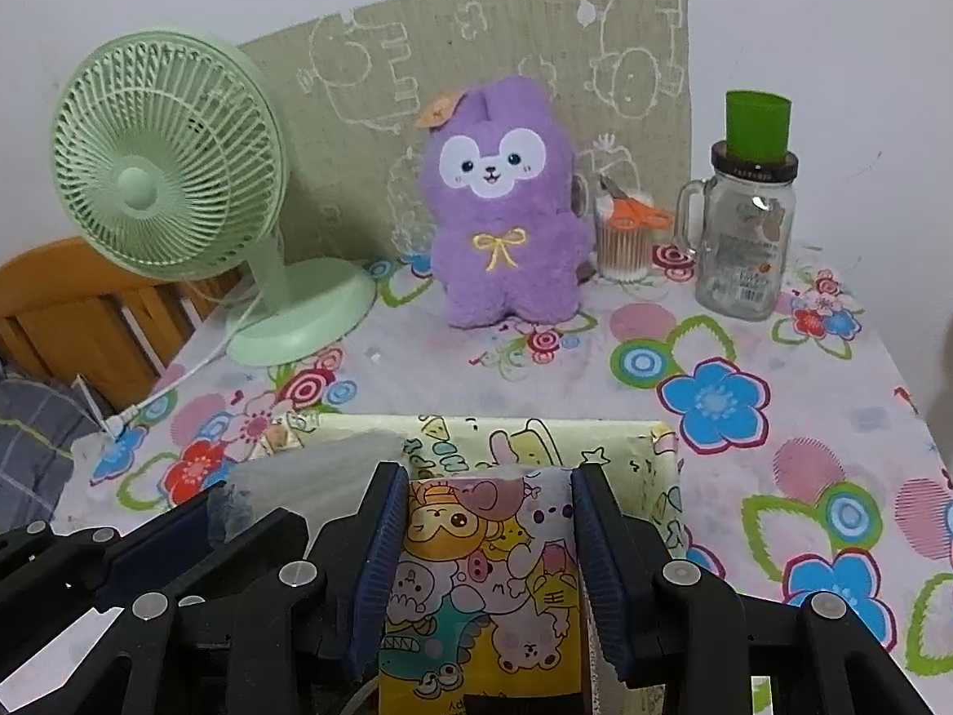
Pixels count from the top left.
Measuring horizontal pixel position from the image's left edge, is the cartoon-printed yellow pouch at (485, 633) farther from that edge than the green fan?
Answer: yes
Suppose the cartoon-printed yellow pouch is dragged straight away from the green fan. Which way does it move in the camera's view, right or left?
Answer: right
If you spun the picture half a turn, which of the cartoon-printed yellow pouch or the purple plush would sit higher in the frame?
Answer: the cartoon-printed yellow pouch
With only the camera's flash lighting them and equally reflective surfaces, which should I tell someone will look dimmer, the cartoon-printed yellow pouch or the purple plush?
Answer: the purple plush
Which of the cartoon-printed yellow pouch or the purple plush would a ball rolled straight from the camera at constant speed take longer to hit, if aimed at each in turn?
Answer: the purple plush
